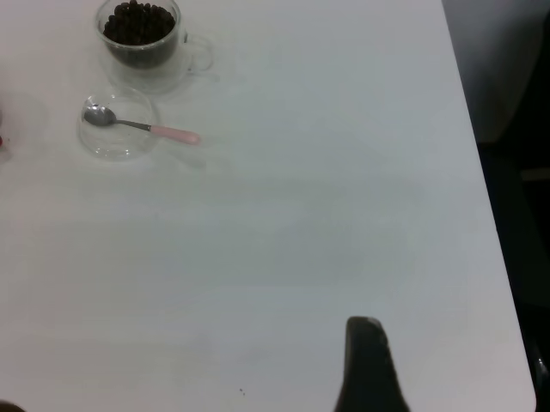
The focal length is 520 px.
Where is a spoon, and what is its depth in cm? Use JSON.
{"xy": [98, 115], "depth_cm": 55.9}
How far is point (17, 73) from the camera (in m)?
0.583
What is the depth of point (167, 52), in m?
0.560
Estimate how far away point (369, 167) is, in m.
0.545
